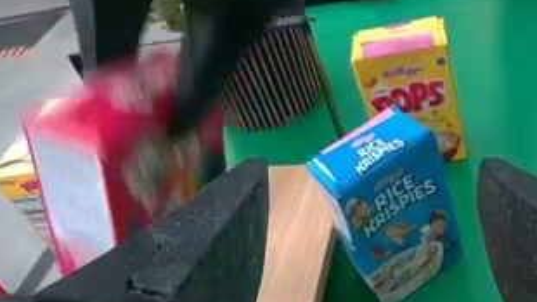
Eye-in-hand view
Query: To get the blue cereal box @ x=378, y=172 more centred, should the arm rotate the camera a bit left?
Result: No
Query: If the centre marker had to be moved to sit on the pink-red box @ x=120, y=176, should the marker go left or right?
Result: Left
